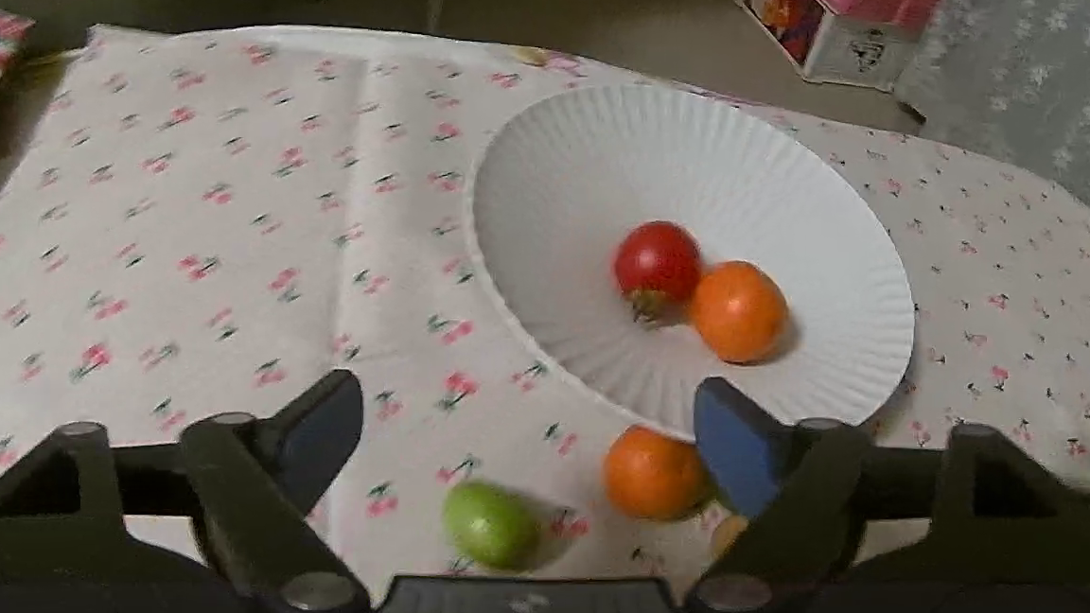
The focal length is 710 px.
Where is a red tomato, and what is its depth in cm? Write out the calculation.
Pixel: (656, 261)
Edge pixels: (615, 253), (701, 274)
Size in the image = √((701 - 615)² + (274 - 253)²) = 89 px
True size ≈ 3.9 cm
Distance from the camera = focal length × true size / size in the image = 710 × 3.9 / 89 = 31.1 cm
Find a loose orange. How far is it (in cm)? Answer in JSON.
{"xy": [653, 471], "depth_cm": 23.1}
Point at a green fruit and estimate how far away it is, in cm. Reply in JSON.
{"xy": [489, 522], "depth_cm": 21.3}
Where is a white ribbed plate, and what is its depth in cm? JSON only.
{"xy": [551, 183], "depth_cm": 32.4}
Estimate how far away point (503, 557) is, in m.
0.211
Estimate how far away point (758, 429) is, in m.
0.112
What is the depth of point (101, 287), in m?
0.266
